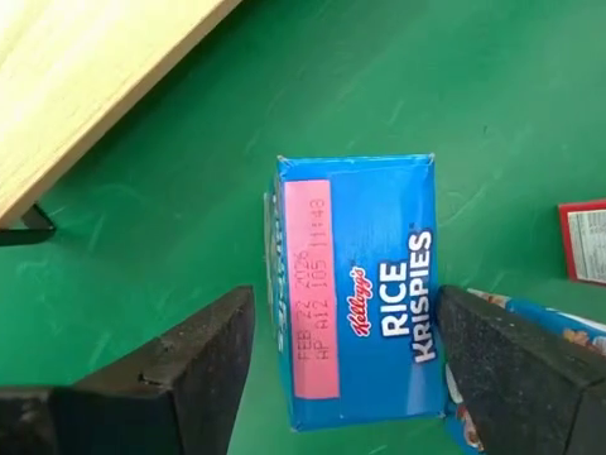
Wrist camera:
[request] What's the range from the camera to the spot at 338,32? Use mm. Number only.
[reply] 226
[request] How much distance lies between the blue cereal box at pixel 357,291 and the spot at 572,293, point to point? Use mm. Number only.
[reply] 187
[request] what's the real distance the spot at 338,32 to the spot at 355,161
Use mm. Number only.
[reply] 153
[request] Tell me the distance from the viewpoint to the spot at 355,161. Use mm. Number only.
[reply] 104
[request] Looking at this photo, what's the depth of the spot at 1,101? Use mm. Number only.
[reply] 182
[request] What's the z-distance of the blue cereal box at pixel 357,291 from the camera? Use mm. Number only.
[reply] 104
